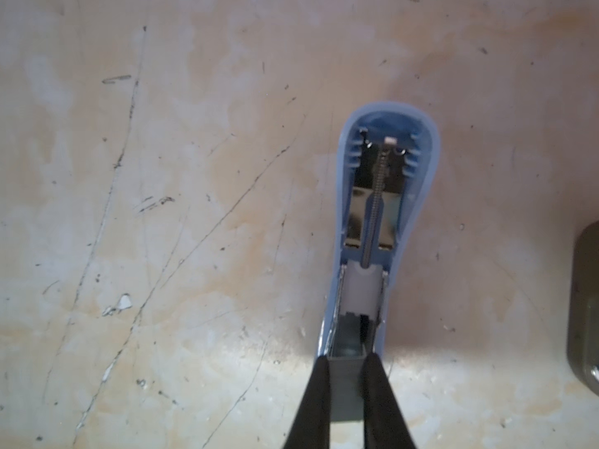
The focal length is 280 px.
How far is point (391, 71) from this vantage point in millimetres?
104

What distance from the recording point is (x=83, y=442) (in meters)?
0.15

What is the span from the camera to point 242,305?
128 millimetres

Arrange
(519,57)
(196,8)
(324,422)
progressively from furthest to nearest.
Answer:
(196,8) > (519,57) > (324,422)

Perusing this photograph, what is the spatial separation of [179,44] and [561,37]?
15.1 centimetres

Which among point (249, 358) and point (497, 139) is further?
point (249, 358)

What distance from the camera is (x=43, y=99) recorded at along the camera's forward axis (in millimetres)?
137

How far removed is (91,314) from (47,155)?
0.224 ft

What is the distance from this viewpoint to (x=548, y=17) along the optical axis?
9.0cm

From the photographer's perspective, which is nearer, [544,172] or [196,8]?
[544,172]

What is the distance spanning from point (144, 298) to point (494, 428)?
163 mm

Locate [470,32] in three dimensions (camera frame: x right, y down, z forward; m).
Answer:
(0.066, -0.070, 0.097)

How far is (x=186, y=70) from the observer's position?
122 mm

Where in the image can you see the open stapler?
(388, 178)

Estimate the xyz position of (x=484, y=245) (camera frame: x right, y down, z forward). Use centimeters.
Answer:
(7.6, 0.8, 10.4)

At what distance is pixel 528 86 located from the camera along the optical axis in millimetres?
94

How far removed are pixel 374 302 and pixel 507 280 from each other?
5.7cm

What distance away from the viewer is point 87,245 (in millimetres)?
141
